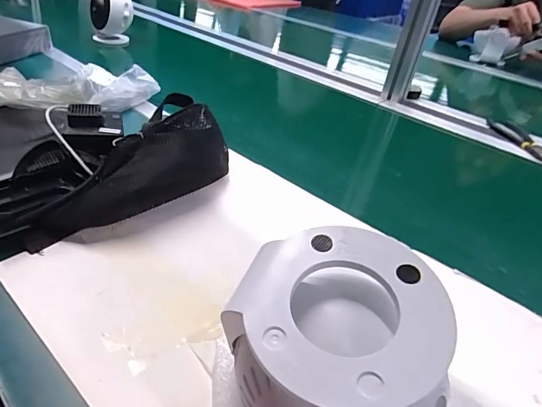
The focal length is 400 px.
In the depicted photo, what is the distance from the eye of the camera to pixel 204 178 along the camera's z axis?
48.3 cm

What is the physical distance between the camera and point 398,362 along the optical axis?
0.575 feet

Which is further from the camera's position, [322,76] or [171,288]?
[322,76]

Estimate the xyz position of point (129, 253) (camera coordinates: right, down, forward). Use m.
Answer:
(-0.142, 0.050, 0.382)

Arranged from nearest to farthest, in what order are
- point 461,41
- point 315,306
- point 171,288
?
1. point 315,306
2. point 171,288
3. point 461,41

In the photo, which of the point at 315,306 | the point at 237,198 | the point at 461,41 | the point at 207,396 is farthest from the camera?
the point at 461,41

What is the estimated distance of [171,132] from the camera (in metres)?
0.463

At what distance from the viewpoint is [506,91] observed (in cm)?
130.2

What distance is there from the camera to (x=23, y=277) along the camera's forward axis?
32.8 cm

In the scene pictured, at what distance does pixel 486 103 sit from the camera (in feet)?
4.478

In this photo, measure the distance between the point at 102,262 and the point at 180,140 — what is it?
0.567 feet

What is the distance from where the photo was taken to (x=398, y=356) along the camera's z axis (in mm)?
177

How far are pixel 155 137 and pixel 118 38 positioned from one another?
0.739 metres

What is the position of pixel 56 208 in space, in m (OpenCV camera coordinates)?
(-0.221, 0.006, 0.383)

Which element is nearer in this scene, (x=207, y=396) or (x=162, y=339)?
(x=207, y=396)

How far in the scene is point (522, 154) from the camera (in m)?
0.753

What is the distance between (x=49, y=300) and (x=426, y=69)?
1.371 m

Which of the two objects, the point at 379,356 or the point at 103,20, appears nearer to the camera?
the point at 379,356

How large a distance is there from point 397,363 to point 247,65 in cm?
103.3

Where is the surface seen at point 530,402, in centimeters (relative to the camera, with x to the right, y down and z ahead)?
(19.2, 15.0, 33.1)

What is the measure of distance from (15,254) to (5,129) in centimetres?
27.9

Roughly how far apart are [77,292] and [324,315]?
22.7cm

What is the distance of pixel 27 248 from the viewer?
355 millimetres
